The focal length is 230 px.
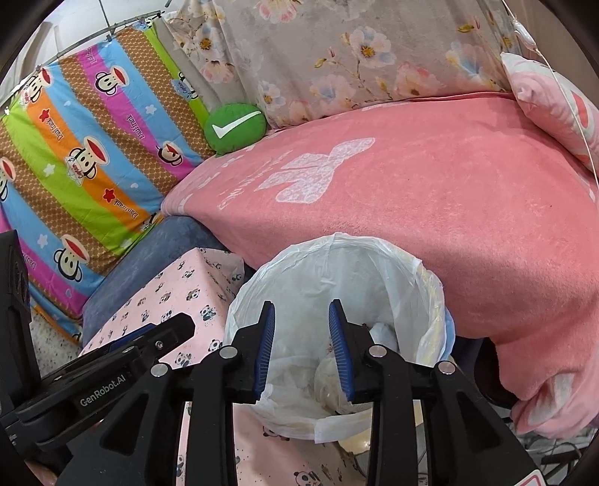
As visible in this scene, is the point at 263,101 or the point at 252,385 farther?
the point at 263,101

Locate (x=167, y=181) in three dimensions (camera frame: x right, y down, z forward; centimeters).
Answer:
(-69.5, -36.4, 102.3)

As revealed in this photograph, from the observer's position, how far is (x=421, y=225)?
247 mm

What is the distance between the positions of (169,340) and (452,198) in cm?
33.3

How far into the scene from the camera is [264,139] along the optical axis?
102.4cm

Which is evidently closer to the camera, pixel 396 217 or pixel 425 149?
pixel 396 217

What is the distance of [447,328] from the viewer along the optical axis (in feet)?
0.61

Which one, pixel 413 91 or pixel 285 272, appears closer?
pixel 285 272

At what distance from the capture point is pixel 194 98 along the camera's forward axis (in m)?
1.01

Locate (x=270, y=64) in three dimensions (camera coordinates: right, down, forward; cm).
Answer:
(-13.5, -84.2, 78.2)

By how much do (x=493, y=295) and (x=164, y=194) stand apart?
131.3cm

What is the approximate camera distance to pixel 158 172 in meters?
0.97

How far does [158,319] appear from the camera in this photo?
395mm

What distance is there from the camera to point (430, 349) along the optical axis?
0.533ft

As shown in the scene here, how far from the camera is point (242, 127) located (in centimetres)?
109.2

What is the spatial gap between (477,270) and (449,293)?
5.3 cm

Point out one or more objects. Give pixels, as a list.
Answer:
- striped monkey-print cushion (86, 150)

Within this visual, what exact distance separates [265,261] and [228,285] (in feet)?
0.36
